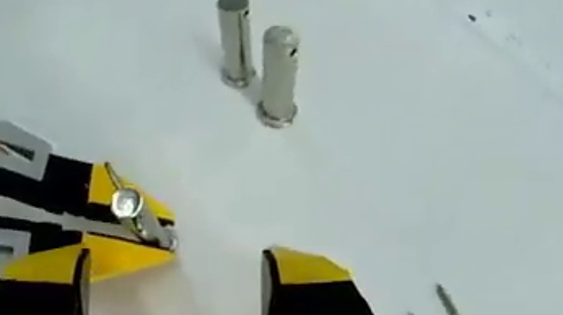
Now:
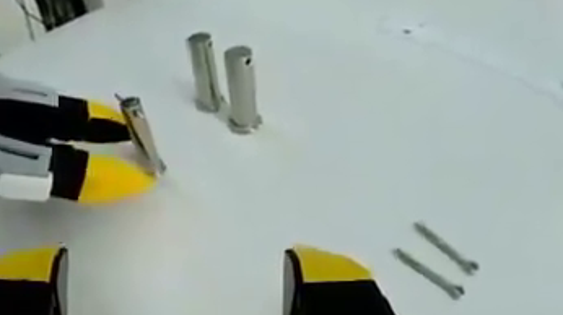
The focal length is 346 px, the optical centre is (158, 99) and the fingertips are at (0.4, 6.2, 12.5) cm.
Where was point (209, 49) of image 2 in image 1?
[244, 18]
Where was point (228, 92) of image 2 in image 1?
[263, 72]
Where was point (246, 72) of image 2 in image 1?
[288, 62]
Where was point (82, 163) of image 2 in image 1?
[85, 171]
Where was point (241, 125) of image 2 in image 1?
[272, 118]
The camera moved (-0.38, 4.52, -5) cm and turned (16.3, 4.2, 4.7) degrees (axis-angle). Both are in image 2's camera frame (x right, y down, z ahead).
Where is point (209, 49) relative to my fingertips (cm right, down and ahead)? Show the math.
Match in image 1: (244, 18)
Lens distortion: small
With the camera's turn undone = (244, 18) rotated by (-16.3, -4.2, -4.7) degrees = (213, 113)
Parallax in y = 113 − 49 = 64 px
Pixels from centre = 113 − 99 = 14 px
Depth = (focal length × move down − pixels from centre × move ahead) ÷ parallax = (346 × 4.52 − 14 × (-5)) ÷ 64 = (1563.92 − (-70)) ÷ 64 = 1633.92 ÷ 64 = 25.5 cm
Right of the camera = (x − centre x) × depth ÷ focal length = (209 − 158) × 25.5 ÷ 346 = 3.8 cm
Down from the camera = (y − centre y) × depth ÷ focal length = (49 − 99) × 25.5 ÷ 346 = -3.7 cm
Offset = (right, down, depth) − fingertips = (3.8, -3.7, 25.5) − (0.4, 6.2, 12.5) = (3.4, -9.9, 13.0) cm
If I closed now, would that point be between the fingertips? no
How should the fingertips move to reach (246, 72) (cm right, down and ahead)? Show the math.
Match in image 1: (288, 62)
Lens distortion: small
With the camera's turn undone = (288, 62) rotated by (-16.3, -4.2, -4.7) degrees = (261, 151)
Parallax in y = 151 − 72 = 79 px
Pixels from centre = 151 − 99 = 52 px
Depth = (focal length × move down − pixels from centre × move ahead) ÷ parallax = (346 × 4.52 − 52 × (-5)) ÷ 79 = (1563.92 − (-260)) ÷ 79 = 1823.92 ÷ 79 = 23.1 cm
Right of the camera ≈ 6.0 cm
Down from the camera ≈ -1.8 cm
Offset = (right, down, depth) − fingertips = (6.0, -1.8, 23.1) − (0.4, 6.2, 12.5) = (5.6, -8.0, 10.6) cm
If I closed now, would that point be between the fingertips? no
